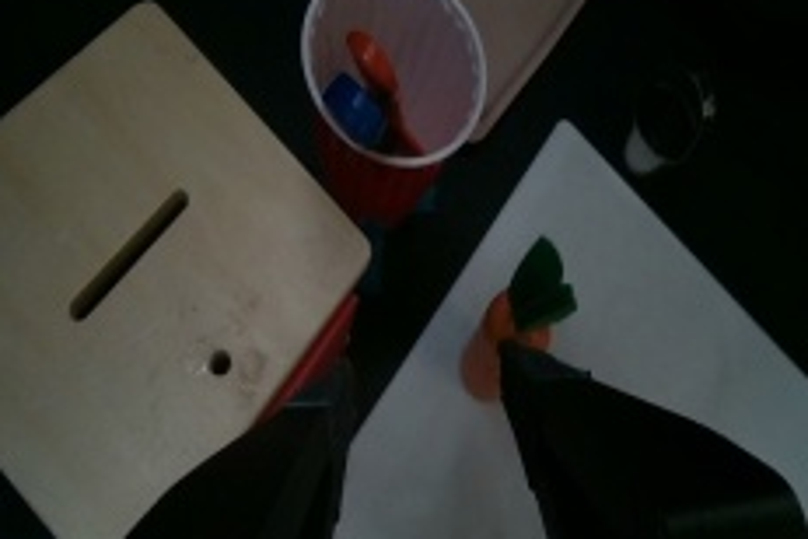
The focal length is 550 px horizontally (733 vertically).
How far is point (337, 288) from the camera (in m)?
0.25
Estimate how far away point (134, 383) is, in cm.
21.7
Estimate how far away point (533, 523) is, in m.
0.35
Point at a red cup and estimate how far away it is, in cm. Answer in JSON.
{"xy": [431, 43], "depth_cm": 33.6}
